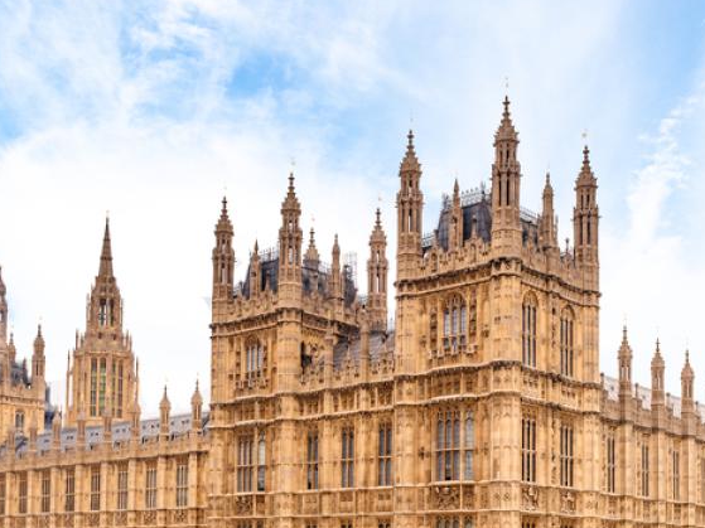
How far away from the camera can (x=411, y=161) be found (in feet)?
236

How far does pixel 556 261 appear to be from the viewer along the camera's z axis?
6962 cm

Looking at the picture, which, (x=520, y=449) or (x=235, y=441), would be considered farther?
(x=235, y=441)

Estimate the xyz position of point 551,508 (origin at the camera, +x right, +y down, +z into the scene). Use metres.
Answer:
(9.98, 12.26, 67.66)

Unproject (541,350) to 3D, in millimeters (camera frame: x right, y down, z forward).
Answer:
(9573, 4406, 68159)

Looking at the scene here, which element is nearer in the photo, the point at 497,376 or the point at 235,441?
the point at 497,376

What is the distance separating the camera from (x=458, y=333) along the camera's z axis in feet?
224

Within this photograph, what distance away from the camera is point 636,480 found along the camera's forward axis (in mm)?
75683

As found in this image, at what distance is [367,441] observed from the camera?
71.7 m

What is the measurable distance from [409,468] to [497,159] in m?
16.3

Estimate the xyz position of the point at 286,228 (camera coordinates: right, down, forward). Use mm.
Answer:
(-3797, -2039, 77774)

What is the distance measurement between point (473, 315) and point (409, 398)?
5.68 meters

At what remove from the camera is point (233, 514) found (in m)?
79.0

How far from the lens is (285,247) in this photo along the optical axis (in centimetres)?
7761

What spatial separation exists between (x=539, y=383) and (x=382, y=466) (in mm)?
9699

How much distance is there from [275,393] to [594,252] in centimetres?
1972

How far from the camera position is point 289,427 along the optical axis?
75610 millimetres

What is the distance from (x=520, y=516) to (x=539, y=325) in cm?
971

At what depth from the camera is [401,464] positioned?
226ft

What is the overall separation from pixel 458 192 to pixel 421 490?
607 inches
